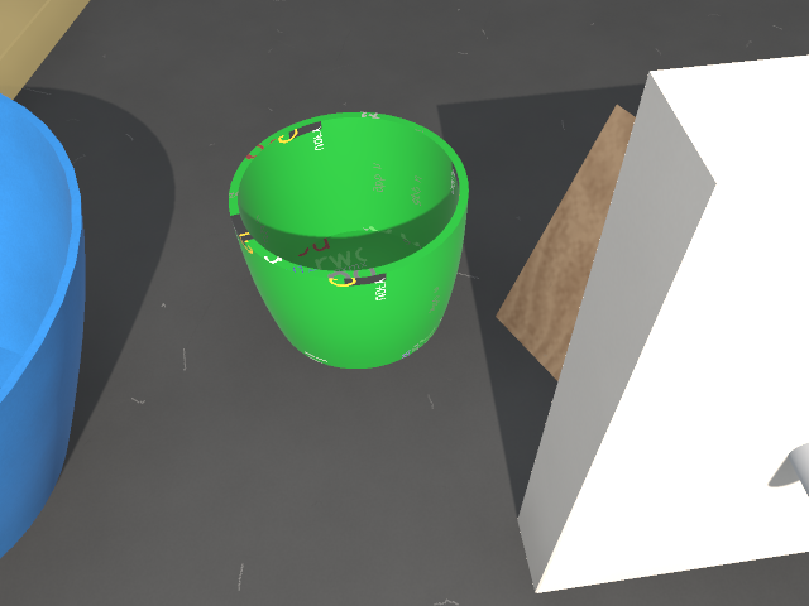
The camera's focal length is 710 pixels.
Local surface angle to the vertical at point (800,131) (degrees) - 90 deg
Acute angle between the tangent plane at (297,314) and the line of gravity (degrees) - 4 deg
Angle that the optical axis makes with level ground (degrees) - 52 deg
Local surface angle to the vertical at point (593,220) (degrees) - 26 deg
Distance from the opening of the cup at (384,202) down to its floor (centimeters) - 5.4 centimetres
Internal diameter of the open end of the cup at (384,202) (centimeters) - 7.2 centimetres
